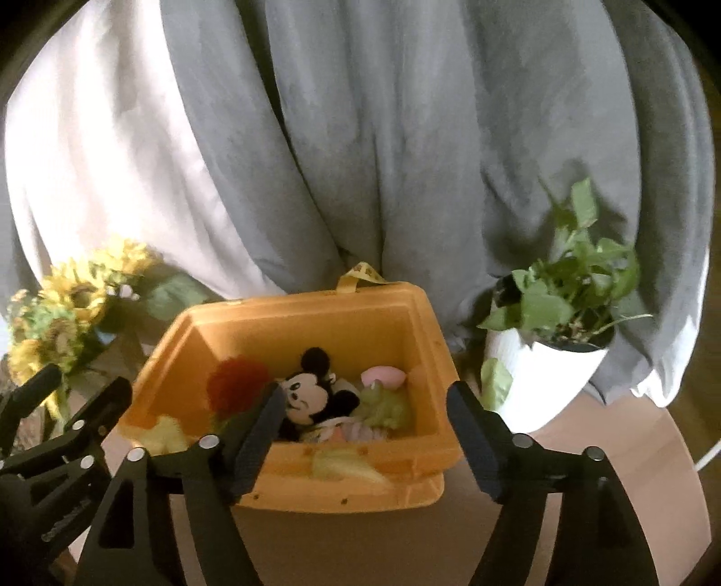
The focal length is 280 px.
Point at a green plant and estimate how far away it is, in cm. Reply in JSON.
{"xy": [562, 314], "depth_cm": 15.5}
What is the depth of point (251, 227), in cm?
35.6
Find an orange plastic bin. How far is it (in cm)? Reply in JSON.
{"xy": [366, 326], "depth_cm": 30.9}
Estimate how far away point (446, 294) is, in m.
0.327
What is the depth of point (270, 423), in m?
0.090
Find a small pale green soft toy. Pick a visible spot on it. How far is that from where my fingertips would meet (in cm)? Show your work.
Where the fingertips would meet: pixel (367, 386), depth ≈ 12.9 cm
Small pale green soft toy: pixel (384, 408), depth ≈ 27.0 cm
Ahead = object depth − fingertip depth = 27.0 − 12.9 = 14.1 cm
Right of the fingertips ≈ 1.8 cm
Down from the fingertips ≈ 6.3 cm
Straight-line distance = √(ahead² + right² + down²) = √(14.1² + 1.8² + 6.3²) = 15.5 cm
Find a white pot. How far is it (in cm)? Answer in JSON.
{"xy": [549, 377], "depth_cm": 20.2}
